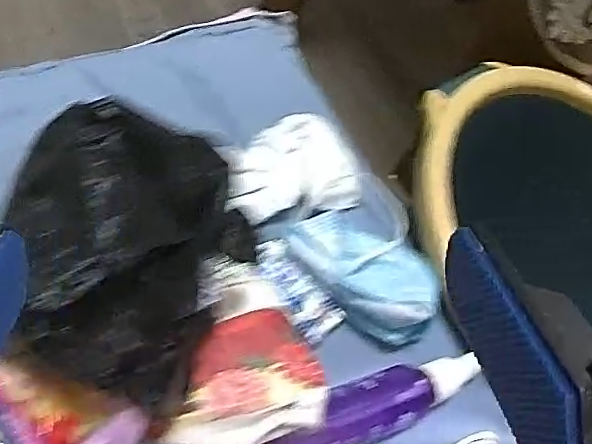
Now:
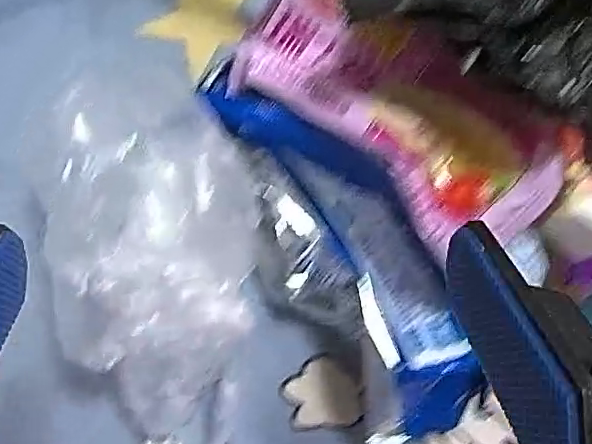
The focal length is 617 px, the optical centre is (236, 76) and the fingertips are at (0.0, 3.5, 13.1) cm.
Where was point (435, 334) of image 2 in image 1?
out of view
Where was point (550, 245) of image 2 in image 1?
out of view
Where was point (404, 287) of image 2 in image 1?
out of view
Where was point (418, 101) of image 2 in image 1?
[28, 359]
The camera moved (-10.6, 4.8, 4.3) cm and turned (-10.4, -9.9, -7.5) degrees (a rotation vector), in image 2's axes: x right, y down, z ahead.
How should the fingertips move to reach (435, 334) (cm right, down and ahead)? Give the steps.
Match in image 1: out of view, so can't triangulate
Depth by eye ≈ 16.6 cm
Right of the camera ≈ 5.9 cm
Down from the camera ≈ 7.7 cm
Offset = (right, down, depth) - fingertips = (5.9, 7.7, 16.6) - (0.0, 3.5, 13.1) = (5.9, 4.2, 3.5) cm
Between the fingers? no
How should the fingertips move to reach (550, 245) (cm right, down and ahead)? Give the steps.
Match in image 1: out of view, so can't triangulate
Depth by eye ≈ 18.2 cm
Right of the camera ≈ 10.5 cm
Down from the camera ≈ 5.7 cm
Offset = (right, down, depth) - fingertips = (10.5, 5.7, 18.2) - (0.0, 3.5, 13.1) = (10.5, 2.2, 5.1) cm
Between the fingers? no
